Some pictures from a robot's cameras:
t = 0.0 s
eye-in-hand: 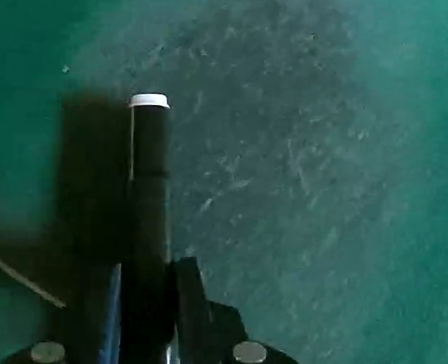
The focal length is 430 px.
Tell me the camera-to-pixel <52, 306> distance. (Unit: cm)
12.0 centimeters from the camera.
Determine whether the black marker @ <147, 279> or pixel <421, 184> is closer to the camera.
The nearer one is the black marker @ <147, 279>.
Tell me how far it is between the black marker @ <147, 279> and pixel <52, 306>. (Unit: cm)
approx 3.3 centimeters
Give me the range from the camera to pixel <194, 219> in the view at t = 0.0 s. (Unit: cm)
About 13.7 centimeters from the camera.
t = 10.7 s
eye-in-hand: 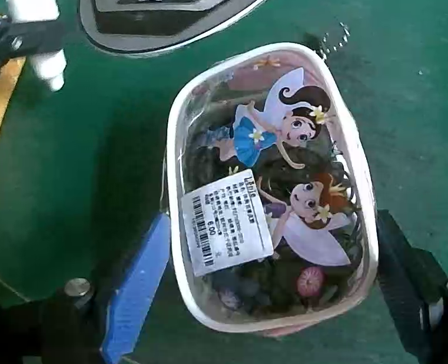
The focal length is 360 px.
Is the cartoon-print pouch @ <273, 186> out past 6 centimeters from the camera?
Yes
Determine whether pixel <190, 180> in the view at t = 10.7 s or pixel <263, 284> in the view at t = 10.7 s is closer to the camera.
Pixel <263, 284> in the view at t = 10.7 s is closer to the camera.
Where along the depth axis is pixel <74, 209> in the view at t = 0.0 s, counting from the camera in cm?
13.1 centimeters, roughly.
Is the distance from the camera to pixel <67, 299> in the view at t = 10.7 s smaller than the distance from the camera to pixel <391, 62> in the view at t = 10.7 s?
Yes
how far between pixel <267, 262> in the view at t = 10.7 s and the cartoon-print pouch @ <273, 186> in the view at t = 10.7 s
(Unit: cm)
They're about 2.4 centimeters apart.
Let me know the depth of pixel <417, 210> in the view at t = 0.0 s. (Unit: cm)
15.2 centimeters, roughly.
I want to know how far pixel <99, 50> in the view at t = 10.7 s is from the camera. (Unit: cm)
I'd estimate 22.3 centimeters.
